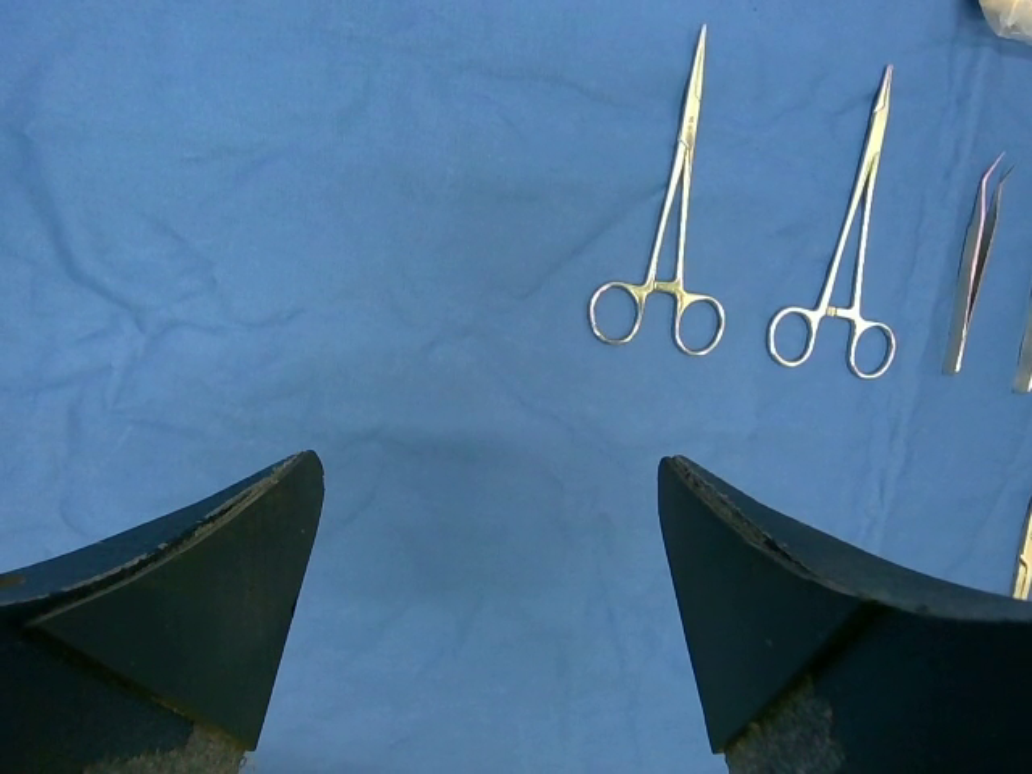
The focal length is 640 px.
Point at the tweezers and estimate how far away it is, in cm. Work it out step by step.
Pixel: (984, 218)
Edges: (946, 373), (999, 157)
Size in the image = √((999 - 946)² + (373 - 157)²) = 222 px
Actual size ≈ 12.0 cm
Distance from the camera = focal length × actual size / size in the image = 640 × 12.0 / 222 = 34.6 cm
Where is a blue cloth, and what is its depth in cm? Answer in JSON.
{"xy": [324, 226], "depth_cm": 28.5}
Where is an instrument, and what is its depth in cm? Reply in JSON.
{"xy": [674, 289], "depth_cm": 31.6}
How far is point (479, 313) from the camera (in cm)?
30.1
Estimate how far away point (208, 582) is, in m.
0.094
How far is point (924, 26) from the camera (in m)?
0.325
